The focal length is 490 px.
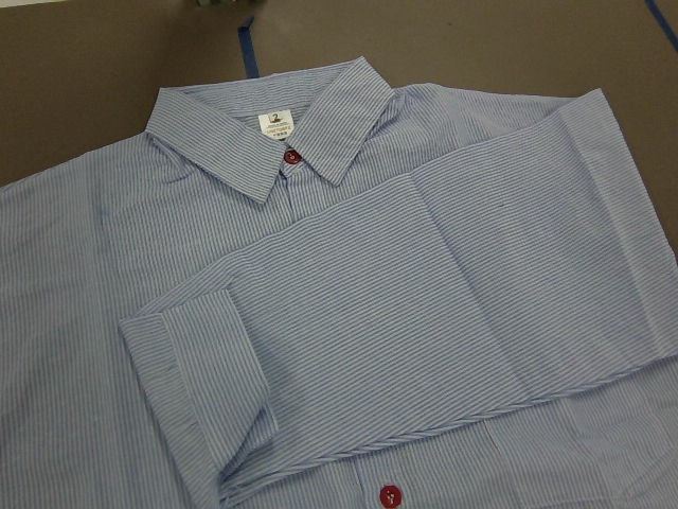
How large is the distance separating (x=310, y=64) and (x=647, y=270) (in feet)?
1.002

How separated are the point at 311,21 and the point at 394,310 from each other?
270 mm

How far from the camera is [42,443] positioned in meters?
0.278

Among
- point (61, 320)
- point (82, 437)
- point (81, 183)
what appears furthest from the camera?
point (81, 183)

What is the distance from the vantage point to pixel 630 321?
1.101ft

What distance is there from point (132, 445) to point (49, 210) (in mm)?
172

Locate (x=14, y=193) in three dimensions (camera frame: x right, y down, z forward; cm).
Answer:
(-22.6, -4.1, 33.9)

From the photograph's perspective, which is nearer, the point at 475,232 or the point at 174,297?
the point at 174,297

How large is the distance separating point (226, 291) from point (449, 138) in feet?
0.688

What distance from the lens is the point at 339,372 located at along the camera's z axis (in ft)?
1.005

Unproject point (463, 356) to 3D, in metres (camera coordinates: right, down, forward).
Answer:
(0.080, 0.067, 0.317)

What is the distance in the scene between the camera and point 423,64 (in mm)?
425

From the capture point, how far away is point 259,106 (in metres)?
0.388

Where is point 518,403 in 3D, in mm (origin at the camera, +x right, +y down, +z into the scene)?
(111, 94, 306)

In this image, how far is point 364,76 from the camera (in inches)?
15.67

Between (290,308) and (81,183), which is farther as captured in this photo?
(81,183)

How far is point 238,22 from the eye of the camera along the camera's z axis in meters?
0.421

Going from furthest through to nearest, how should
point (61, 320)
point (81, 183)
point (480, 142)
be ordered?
point (480, 142) > point (81, 183) > point (61, 320)

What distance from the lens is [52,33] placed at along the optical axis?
0.398m

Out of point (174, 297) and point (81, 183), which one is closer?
point (174, 297)

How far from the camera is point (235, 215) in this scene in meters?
0.349

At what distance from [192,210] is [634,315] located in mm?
316

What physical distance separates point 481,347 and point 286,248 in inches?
5.74
